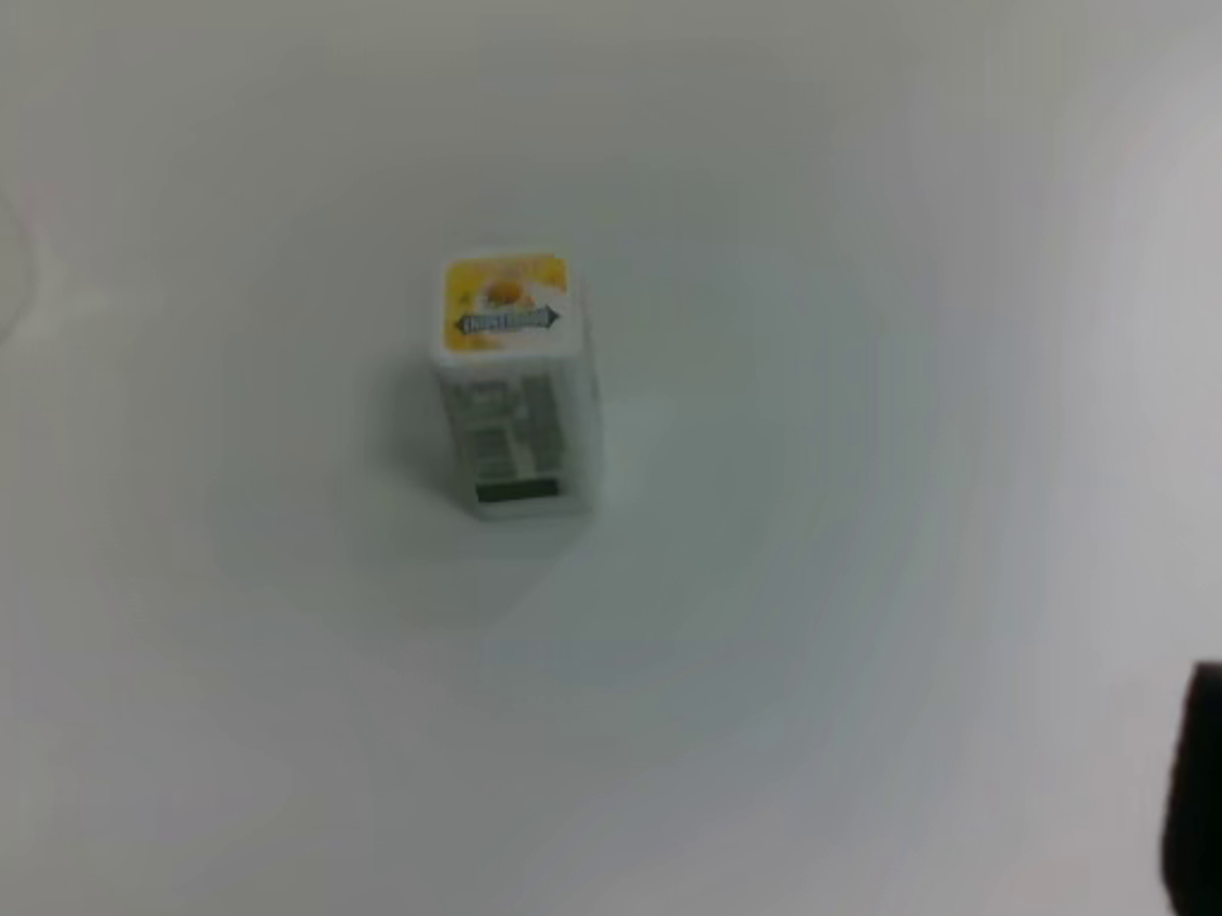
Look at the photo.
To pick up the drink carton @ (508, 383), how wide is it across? My estimate is 4.3 cm.
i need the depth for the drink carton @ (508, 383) 39.0 cm, roughly.
